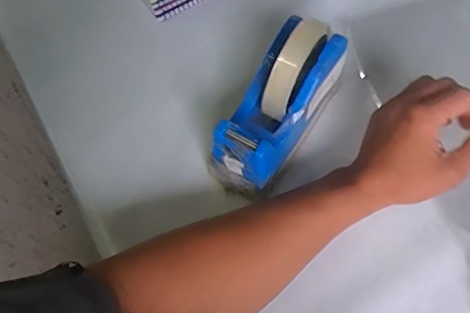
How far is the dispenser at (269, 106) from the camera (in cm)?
37.7
